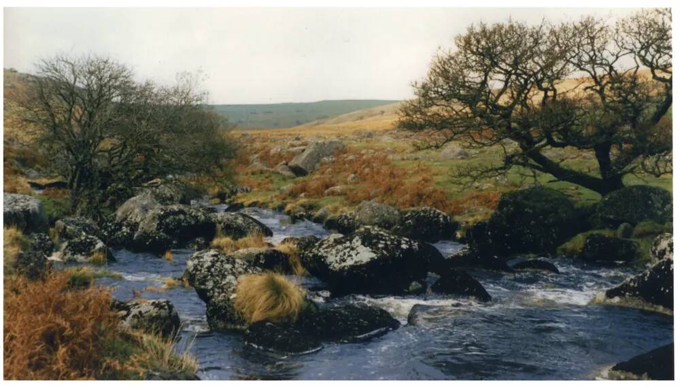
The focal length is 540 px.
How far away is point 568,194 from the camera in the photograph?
55.0 feet

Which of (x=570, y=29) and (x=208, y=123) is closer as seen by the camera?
(x=570, y=29)

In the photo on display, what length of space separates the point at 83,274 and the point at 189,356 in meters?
5.17

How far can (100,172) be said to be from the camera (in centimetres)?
1912

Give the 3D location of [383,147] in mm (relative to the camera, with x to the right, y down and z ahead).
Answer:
(2532, -2671, 31891)

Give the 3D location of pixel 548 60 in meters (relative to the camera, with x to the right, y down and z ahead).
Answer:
(5.52, -3.51, 14.40)

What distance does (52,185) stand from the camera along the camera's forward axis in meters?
19.1

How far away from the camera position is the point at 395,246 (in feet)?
39.8

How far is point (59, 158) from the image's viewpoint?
60.2 ft

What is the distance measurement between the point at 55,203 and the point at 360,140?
23.7m

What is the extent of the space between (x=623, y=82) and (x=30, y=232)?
16107mm

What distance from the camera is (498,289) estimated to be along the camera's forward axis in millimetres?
12070

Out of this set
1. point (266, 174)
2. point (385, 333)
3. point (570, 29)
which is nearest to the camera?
point (385, 333)

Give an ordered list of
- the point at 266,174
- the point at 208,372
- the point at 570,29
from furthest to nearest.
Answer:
the point at 266,174 > the point at 570,29 > the point at 208,372

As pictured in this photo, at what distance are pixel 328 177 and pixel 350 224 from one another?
909cm

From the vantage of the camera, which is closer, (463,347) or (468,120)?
(463,347)

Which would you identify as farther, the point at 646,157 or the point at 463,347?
the point at 646,157

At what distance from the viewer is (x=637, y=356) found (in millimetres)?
8117

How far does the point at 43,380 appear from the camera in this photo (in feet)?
21.4

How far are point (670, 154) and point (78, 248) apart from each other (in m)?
14.9

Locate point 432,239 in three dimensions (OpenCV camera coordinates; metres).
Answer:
(2.84, 1.41, 16.64)

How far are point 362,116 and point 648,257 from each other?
18.3 meters

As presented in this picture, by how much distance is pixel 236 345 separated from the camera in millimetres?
8602
